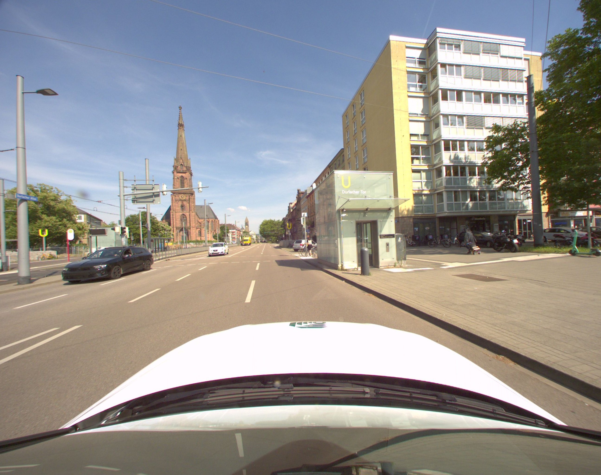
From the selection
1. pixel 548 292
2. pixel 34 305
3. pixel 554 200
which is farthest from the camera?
pixel 554 200

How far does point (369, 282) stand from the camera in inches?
271

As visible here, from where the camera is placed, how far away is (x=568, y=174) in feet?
40.4

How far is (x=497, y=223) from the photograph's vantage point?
2619 centimetres

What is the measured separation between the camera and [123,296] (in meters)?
6.53

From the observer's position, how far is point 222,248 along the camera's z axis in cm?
2361

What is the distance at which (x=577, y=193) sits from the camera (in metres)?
11.6

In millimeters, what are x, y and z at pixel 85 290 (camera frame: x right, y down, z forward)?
(-7847, 1903, 8060)

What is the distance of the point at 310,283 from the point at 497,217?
29.6 m

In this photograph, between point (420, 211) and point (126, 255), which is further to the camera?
point (420, 211)

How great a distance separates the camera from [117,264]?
33.7ft

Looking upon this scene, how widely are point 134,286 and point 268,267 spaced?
577 cm

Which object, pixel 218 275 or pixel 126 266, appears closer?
pixel 218 275

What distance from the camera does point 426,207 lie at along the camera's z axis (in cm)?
2500

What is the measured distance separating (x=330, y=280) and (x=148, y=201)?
1650 cm

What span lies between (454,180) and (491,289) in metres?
22.8

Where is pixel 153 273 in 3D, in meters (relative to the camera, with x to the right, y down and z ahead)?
(-7.94, 1.91, 11.80)

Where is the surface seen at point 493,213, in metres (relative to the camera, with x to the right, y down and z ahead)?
(20.83, -2.44, 24.83)

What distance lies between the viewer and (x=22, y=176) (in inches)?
387

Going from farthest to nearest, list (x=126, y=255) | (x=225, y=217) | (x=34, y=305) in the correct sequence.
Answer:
(x=225, y=217) > (x=126, y=255) > (x=34, y=305)

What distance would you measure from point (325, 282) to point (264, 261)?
8525 millimetres

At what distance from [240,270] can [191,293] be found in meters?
4.66

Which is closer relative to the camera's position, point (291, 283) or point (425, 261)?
point (291, 283)
